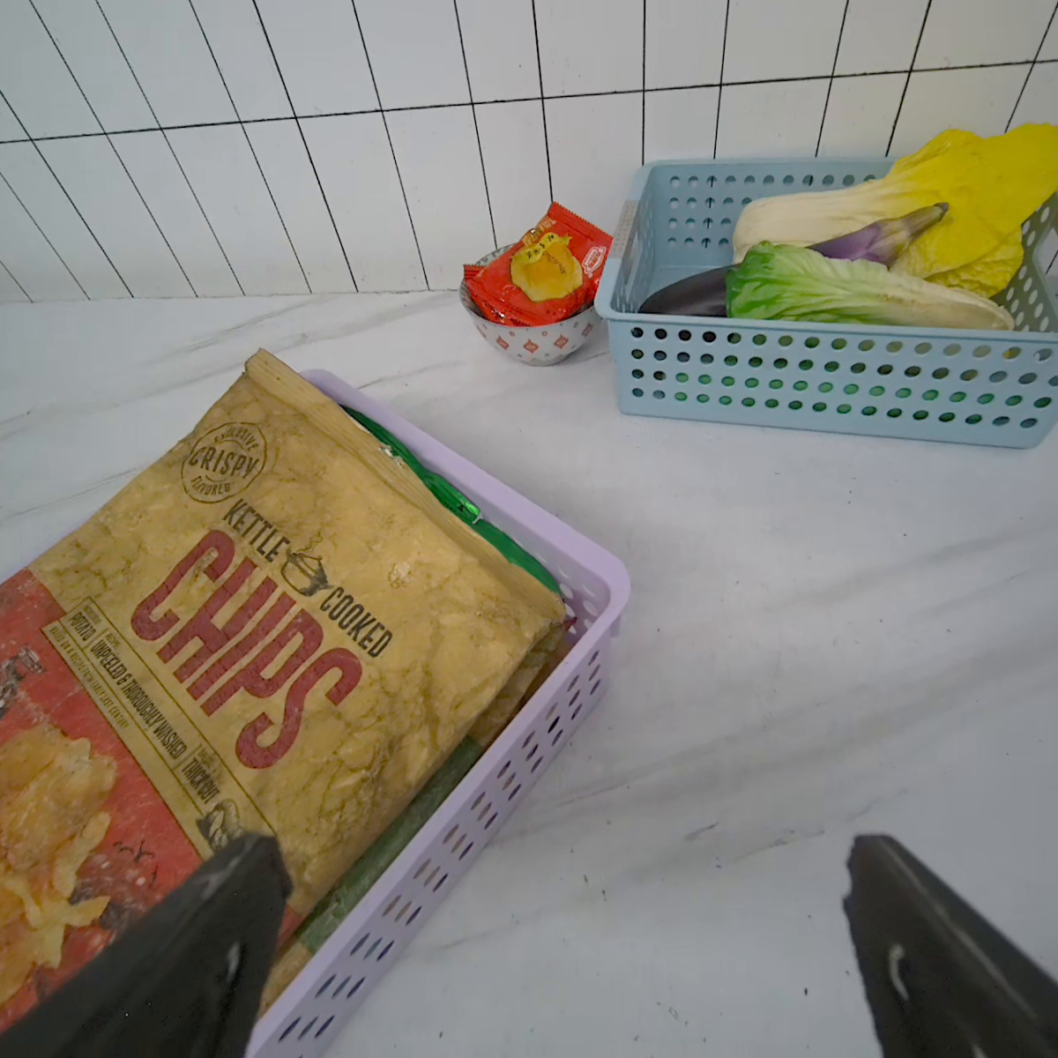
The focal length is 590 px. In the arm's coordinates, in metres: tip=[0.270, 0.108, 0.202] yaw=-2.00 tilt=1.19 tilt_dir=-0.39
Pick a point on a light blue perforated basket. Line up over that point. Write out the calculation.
Light blue perforated basket: pixel (977, 387)
Where the gripper would land: (609, 1000)
Offset right in the picture: about 0.228 m
Offset up in the picture: about 0.266 m
Picture right, in the arm's axes = (cos(yaw), sin(yaw)) = (cos(-2.00), sin(-2.00)) = (-0.416, -0.909)
Picture up, in the arm's axes = (-sin(yaw), cos(yaw)) = (0.909, -0.416)
Move = offset right * picture right + offset up * picture up = 0.228 * (-0.416, -0.909) + 0.266 * (0.909, -0.416) = (0.147, -0.318) m
Goal = tip + move = (0.270, 0.108) + (0.147, -0.318) = (0.417, -0.210) m
Distance to move = sqrt(0.147^2 + (-0.318)^2) = 0.350 m
Lined up before the move (within 0.02 m)? 0.350 >= 0.02, so no
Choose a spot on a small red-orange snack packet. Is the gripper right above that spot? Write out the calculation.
Small red-orange snack packet: pixel (536, 284)
Where the gripper would land: (609, 1000)
Offset right in the picture: about -0.038 m
Offset up in the picture: about 0.400 m
Picture right, in the arm's axes = (cos(yaw), sin(yaw)) = (cos(-2.00), sin(-2.00)) = (-0.416, -0.909)
Picture up, in the arm's axes = (-sin(yaw), cos(yaw)) = (0.909, -0.416)
Move = offset right * picture right + offset up * picture up = -0.038 * (-0.416, -0.909) + 0.400 * (0.909, -0.416) = (0.379, -0.132) m
Goal = tip + move = (0.270, 0.108) + (0.379, -0.132) = (0.649, -0.024) m
Distance to move = sqrt(0.379^2 + (-0.132)^2) = 0.401 m
Lined up (within 0.02 m)? 0.401 >= 0.02, so no
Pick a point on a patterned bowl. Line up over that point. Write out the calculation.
Patterned bowl: pixel (536, 346)
Where the gripper would land: (609, 1000)
Offset right in the picture: about -0.038 m
Offset up in the picture: about 0.353 m
Picture right, in the arm's axes = (cos(yaw), sin(yaw)) = (cos(-2.00), sin(-2.00)) = (-0.416, -0.909)
Picture up, in the arm's axes = (-sin(yaw), cos(yaw)) = (0.909, -0.416)
Move = offset right * picture right + offset up * picture up = -0.038 * (-0.416, -0.909) + 0.353 * (0.909, -0.416) = (0.337, -0.112) m
Goal = tip + move = (0.270, 0.108) + (0.337, -0.112) = (0.607, -0.004) m
Distance to move = sqrt(0.337^2 + (-0.112)^2) = 0.355 m
Lined up before the move (within 0.02 m)? 0.355 >= 0.02, so no
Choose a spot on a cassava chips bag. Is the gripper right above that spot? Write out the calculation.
Cassava chips bag: pixel (260, 644)
Where the gripper would land: (609, 1000)
Offset right in the picture: about -0.145 m
Offset up in the picture: about 0.107 m
Picture right, in the arm's axes = (cos(yaw), sin(yaw)) = (cos(-2.00), sin(-2.00)) = (-0.416, -0.909)
Picture up, in the arm's axes = (-sin(yaw), cos(yaw)) = (0.909, -0.416)
Move = offset right * picture right + offset up * picture up = -0.145 * (-0.416, -0.909) + 0.107 * (0.909, -0.416) = (0.158, 0.087) m
Goal = tip + move = (0.270, 0.108) + (0.158, 0.087) = (0.428, 0.195) m
Distance to move = sqrt(0.158^2 + 0.087^2) = 0.180 m
Lined up (within 0.02 m)? 0.180 >= 0.02, so no
